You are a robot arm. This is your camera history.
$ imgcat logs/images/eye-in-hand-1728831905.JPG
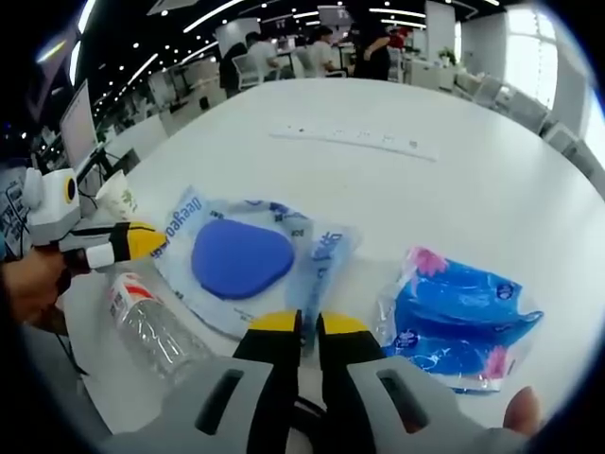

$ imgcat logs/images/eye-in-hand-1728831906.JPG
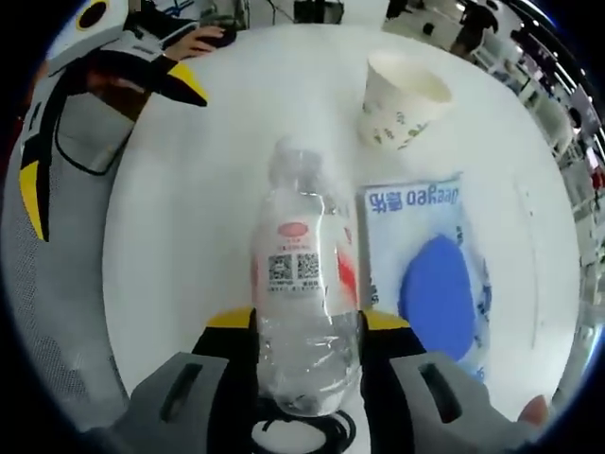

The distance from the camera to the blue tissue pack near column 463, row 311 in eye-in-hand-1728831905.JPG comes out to 91 millimetres.
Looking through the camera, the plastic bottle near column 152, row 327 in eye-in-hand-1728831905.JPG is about 98 millimetres away.
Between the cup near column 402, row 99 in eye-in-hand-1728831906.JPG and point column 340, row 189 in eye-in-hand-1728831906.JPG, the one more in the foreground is the cup near column 402, row 99 in eye-in-hand-1728831906.JPG.
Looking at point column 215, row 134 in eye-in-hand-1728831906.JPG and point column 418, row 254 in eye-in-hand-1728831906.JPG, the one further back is point column 215, row 134 in eye-in-hand-1728831906.JPG.
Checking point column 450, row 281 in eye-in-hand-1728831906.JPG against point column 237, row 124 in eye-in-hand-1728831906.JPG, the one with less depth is point column 450, row 281 in eye-in-hand-1728831906.JPG.
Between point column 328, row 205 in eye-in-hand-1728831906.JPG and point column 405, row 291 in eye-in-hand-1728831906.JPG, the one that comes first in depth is point column 328, row 205 in eye-in-hand-1728831906.JPG.
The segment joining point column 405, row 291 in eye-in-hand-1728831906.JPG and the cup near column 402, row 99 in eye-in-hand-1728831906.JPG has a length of 134 millimetres.
